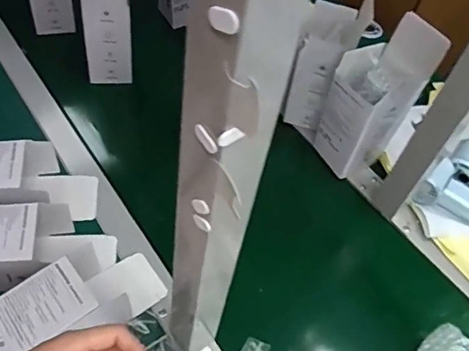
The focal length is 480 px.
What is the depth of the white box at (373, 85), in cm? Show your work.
Edges: (420, 17), (325, 162)
Actual size ≈ 23.8 cm
Apparent size = √((420 − 325)² + (162 − 17)²) = 173 px
Distance from the camera = focal length × actual size ÷ apparent size = 480 × 23.8 ÷ 173 = 66.0 cm
